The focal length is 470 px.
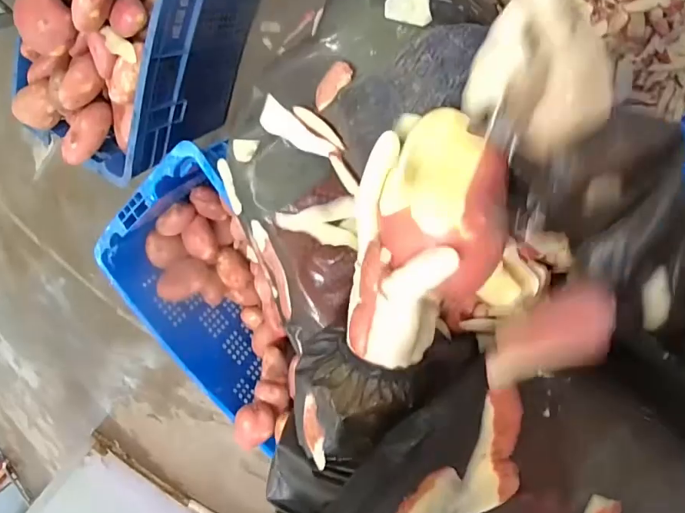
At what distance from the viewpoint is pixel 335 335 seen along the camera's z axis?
35.3cm

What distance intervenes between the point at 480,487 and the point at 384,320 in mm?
123

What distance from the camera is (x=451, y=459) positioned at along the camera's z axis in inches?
9.60

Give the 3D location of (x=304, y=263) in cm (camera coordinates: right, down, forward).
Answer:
(-3.4, 0.7, 41.8)

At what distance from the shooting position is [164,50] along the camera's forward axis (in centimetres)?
60.6

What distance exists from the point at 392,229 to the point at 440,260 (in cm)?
4.2

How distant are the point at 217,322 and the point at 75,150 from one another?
0.449 m

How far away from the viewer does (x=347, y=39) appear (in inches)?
12.36

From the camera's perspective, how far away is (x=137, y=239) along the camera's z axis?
0.829 m

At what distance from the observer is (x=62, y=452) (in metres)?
2.368

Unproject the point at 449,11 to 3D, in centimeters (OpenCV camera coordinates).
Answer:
(7.3, -18.1, 30.8)

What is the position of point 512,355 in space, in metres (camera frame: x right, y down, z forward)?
(0.083, 0.050, 0.219)

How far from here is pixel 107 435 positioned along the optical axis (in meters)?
1.919

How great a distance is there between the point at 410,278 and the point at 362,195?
0.069 metres

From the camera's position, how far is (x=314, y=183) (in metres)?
0.417

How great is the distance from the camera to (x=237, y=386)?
35.62 inches

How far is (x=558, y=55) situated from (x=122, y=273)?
82.3 centimetres

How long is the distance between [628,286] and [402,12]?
9.46 inches
